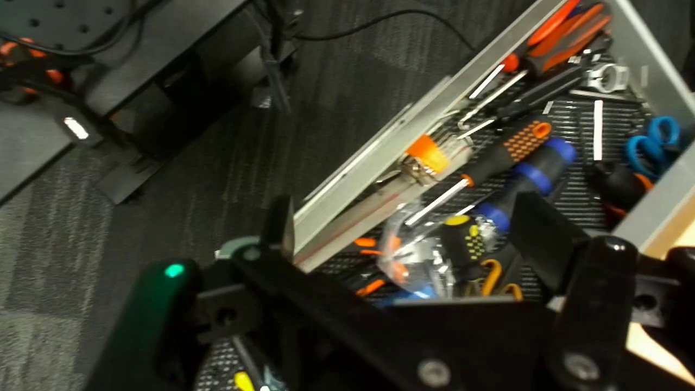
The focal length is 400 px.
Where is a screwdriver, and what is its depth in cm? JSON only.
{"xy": [522, 139], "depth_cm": 41.3}
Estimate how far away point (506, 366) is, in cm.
7.3
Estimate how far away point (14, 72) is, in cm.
29.5
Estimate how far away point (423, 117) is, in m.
0.347
